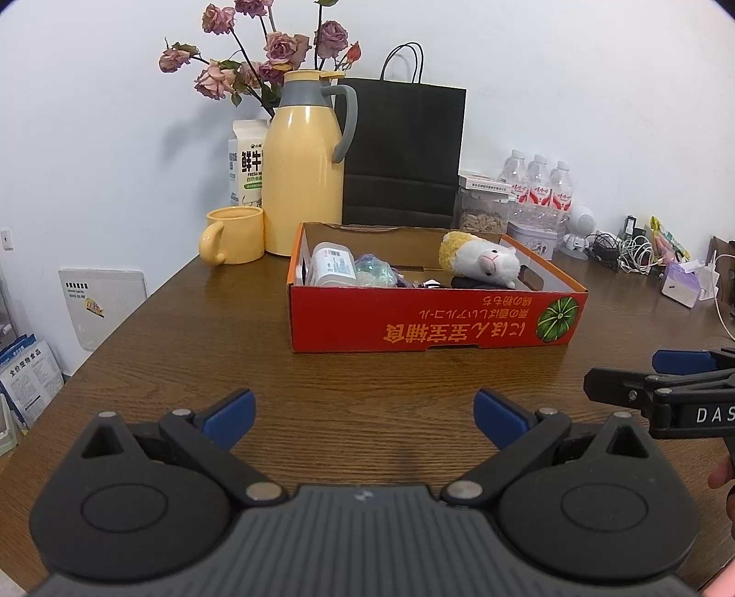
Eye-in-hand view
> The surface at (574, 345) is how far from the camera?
Relative to the camera, the surface at (574, 345) sits at a depth of 36.5 centimeters.
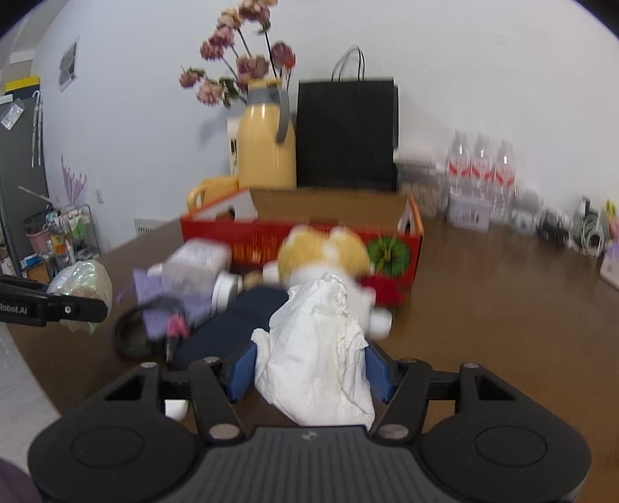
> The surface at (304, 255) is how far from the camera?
Relative to the camera, the surface at (304, 255) sits at a depth of 25.6 centimeters.
